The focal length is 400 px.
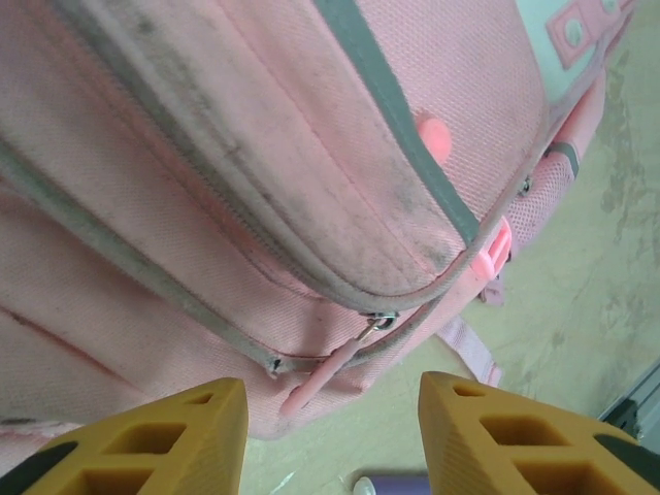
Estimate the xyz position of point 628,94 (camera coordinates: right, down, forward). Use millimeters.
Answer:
(330, -164, 434)

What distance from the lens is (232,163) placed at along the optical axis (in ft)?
0.276

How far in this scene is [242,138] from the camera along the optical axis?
3.30 inches

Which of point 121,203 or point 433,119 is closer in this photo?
point 121,203

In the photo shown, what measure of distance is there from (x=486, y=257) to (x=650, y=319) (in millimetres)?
484

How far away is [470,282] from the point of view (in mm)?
198

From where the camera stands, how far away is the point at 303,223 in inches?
3.74

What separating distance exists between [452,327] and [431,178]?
0.187 m

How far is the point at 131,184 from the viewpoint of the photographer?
87mm

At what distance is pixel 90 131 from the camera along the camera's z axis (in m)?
0.081

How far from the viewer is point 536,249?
1.119 ft

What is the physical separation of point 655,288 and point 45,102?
67.5 cm

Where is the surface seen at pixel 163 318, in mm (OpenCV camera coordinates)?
(-43, 19, 105)

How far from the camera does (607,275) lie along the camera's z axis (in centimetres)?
43.5

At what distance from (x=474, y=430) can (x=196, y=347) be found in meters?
0.075

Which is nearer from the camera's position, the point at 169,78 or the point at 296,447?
the point at 169,78

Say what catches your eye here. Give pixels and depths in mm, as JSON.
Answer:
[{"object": "bag", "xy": [258, 155], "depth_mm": 86}]

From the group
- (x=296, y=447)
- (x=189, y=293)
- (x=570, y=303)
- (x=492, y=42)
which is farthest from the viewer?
(x=570, y=303)
